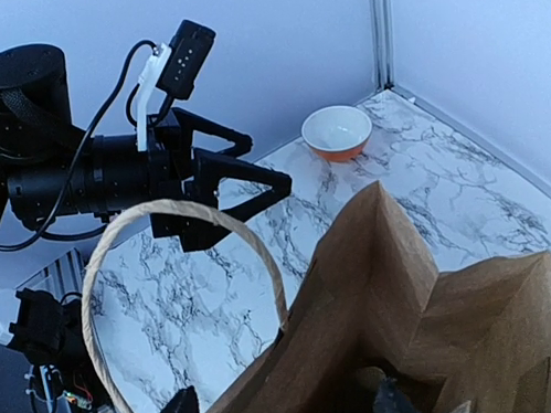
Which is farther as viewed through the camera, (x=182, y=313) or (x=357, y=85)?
(x=357, y=85)

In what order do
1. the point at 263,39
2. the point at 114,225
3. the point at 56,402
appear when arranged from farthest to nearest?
1. the point at 263,39
2. the point at 56,402
3. the point at 114,225

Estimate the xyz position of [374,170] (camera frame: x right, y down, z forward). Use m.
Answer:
(0.165, -0.060, 0.618)

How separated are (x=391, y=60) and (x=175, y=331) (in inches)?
26.44

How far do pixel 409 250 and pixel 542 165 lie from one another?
524 mm

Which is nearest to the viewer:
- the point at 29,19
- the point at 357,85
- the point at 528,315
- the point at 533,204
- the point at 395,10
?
the point at 528,315

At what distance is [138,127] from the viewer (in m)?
0.240

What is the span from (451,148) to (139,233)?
0.566 metres

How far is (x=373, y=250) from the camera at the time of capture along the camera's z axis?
218mm

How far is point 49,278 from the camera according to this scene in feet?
2.034

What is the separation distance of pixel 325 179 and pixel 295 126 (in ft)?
0.605

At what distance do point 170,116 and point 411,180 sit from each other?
0.425 meters

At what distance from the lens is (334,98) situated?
77.2cm

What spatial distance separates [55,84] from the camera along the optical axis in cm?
19.0

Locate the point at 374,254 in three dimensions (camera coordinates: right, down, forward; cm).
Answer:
(5.9, 2.8, 22.0)

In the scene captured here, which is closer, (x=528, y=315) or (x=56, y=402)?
(x=528, y=315)

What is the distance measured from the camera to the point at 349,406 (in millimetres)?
366

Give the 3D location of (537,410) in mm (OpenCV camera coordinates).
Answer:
(108, 84, 116)

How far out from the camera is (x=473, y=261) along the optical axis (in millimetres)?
474

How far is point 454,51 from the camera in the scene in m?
0.585

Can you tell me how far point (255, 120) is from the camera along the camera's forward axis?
703 mm

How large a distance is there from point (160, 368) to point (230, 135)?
332 millimetres

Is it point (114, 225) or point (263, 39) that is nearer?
point (114, 225)
